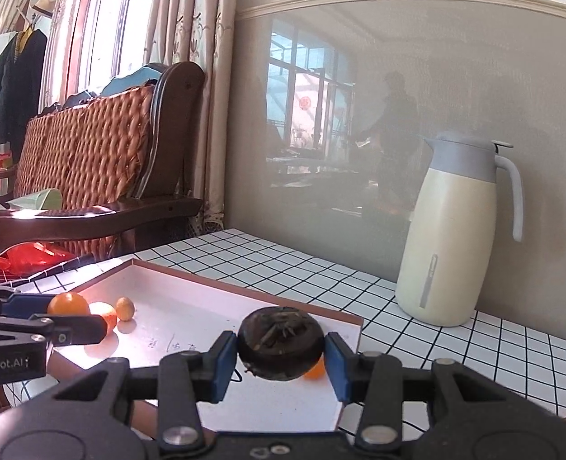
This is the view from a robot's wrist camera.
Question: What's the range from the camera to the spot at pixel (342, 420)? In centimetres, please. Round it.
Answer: The depth is 27 cm.

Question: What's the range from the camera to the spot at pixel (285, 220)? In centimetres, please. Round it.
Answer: The depth is 75 cm.

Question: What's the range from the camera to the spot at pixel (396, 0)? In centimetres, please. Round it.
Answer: The depth is 51 cm.

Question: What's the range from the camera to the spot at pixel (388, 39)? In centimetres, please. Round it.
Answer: The depth is 54 cm.

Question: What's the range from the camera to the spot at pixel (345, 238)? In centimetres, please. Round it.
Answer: The depth is 67 cm.

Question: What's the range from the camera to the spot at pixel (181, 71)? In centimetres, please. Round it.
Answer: The depth is 71 cm.

